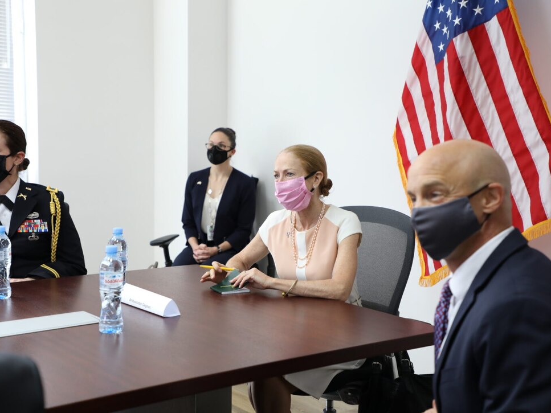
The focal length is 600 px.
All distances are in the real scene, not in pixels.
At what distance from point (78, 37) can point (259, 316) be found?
3.76m

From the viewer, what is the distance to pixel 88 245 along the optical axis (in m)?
5.02

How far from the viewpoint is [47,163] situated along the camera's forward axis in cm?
479

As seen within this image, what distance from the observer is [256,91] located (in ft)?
15.1

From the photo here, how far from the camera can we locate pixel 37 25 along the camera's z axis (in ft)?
15.3

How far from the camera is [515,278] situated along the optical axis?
118 cm

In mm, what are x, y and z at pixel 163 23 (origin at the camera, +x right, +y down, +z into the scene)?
(-963, -1574, 5152)

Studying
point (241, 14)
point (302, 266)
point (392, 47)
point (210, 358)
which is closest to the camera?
point (210, 358)

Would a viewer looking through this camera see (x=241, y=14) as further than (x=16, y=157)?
Yes

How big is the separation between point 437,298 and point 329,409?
101cm

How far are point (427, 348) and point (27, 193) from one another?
7.39ft

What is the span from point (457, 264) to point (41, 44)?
4.26 metres

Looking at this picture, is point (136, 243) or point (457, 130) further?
point (136, 243)

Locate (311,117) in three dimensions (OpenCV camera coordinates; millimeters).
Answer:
(239, -593, 4030)

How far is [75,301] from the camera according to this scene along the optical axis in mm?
2098

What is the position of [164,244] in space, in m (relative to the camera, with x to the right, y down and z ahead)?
(-0.75, 0.26, 4.03)

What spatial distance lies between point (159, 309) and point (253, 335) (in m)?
0.37

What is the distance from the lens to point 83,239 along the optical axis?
5.00 meters

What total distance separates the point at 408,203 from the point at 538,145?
77 cm

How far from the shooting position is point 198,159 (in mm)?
4878

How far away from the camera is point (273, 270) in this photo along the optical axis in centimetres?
385

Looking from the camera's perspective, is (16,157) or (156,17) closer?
(16,157)

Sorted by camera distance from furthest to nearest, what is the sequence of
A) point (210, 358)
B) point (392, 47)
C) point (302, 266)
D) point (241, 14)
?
point (241, 14) → point (392, 47) → point (302, 266) → point (210, 358)
